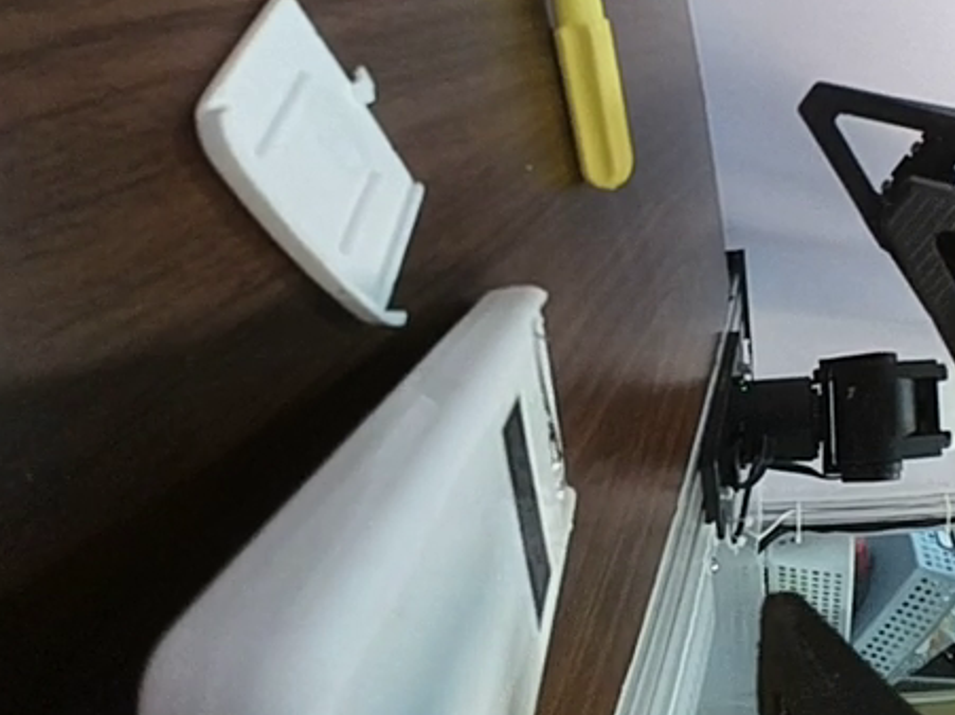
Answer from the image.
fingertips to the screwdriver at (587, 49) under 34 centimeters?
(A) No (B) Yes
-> B
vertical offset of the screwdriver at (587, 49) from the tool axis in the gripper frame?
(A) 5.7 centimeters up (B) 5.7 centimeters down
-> A
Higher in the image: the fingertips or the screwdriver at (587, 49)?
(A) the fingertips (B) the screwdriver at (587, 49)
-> B
